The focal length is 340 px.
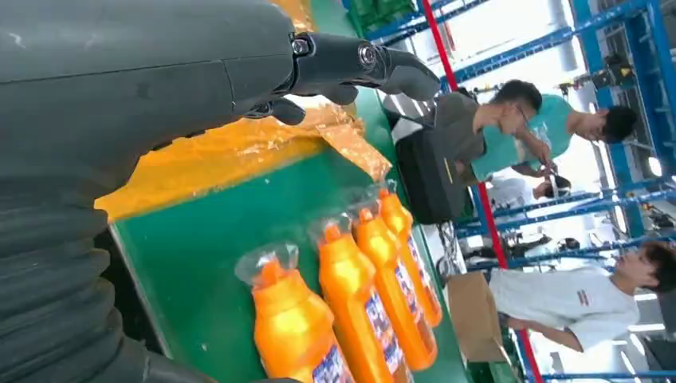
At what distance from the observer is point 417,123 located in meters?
0.742

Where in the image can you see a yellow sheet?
(232,152)

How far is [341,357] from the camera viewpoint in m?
0.289

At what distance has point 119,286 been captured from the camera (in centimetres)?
21.1
